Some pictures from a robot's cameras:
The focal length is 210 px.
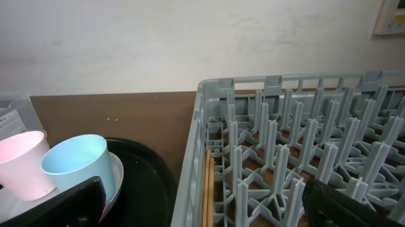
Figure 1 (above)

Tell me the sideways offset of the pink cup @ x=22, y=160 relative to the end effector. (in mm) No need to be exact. Left 229 mm
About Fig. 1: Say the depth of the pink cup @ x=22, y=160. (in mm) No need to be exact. Roughly 261 mm
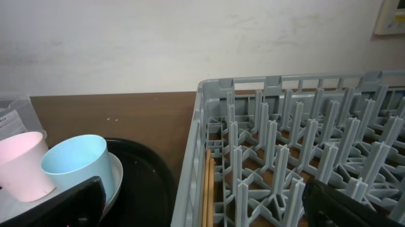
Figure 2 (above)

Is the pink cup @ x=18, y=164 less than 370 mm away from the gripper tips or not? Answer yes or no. Yes
